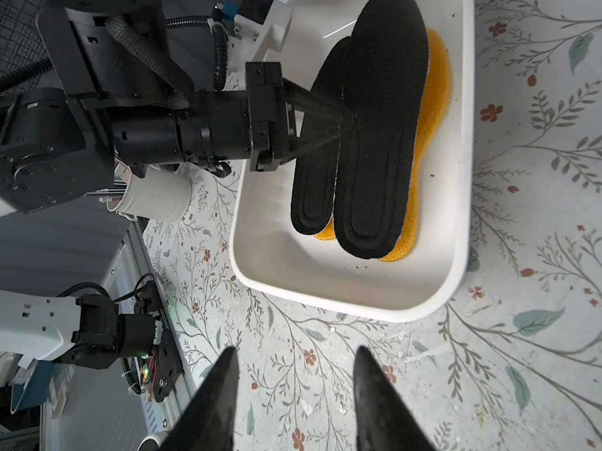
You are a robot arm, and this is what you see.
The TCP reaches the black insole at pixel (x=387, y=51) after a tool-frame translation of 8.0cm right, 7.3cm up and 24.1cm forward.
